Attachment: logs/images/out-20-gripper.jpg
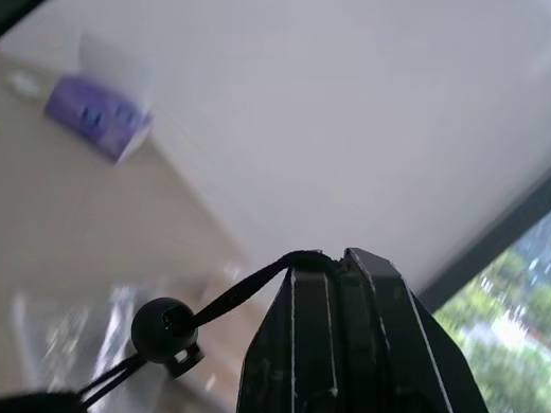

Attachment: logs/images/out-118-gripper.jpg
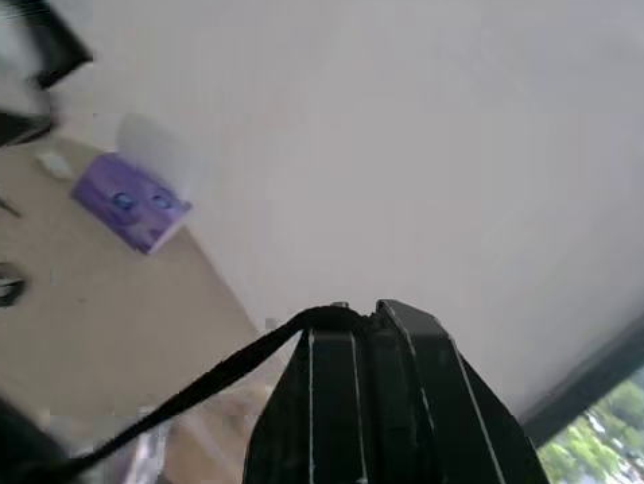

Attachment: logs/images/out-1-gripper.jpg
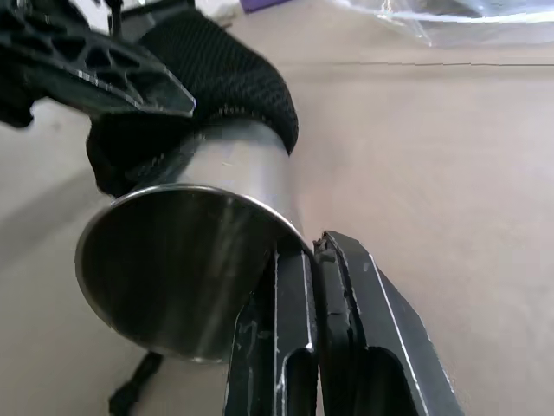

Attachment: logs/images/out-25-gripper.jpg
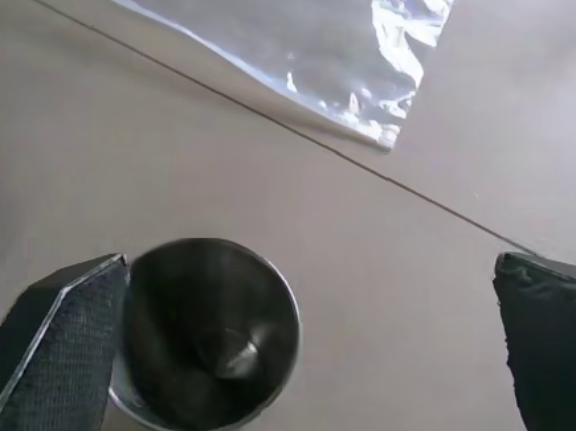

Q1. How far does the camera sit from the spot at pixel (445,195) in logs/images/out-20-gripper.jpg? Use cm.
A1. Approximately 82.5 cm

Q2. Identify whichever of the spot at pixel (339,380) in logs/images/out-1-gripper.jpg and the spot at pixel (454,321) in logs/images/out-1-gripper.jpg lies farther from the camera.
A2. The spot at pixel (454,321) in logs/images/out-1-gripper.jpg

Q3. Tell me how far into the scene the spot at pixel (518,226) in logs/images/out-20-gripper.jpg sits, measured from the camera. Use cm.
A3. Approximately 85.0 cm

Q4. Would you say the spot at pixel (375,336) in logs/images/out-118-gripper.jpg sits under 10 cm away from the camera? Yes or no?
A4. Yes

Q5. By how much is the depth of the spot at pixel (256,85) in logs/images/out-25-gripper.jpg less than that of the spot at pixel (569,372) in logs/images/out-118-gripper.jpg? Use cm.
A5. 55.5 cm

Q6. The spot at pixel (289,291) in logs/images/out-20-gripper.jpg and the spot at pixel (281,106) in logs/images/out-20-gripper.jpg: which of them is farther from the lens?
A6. The spot at pixel (281,106) in logs/images/out-20-gripper.jpg

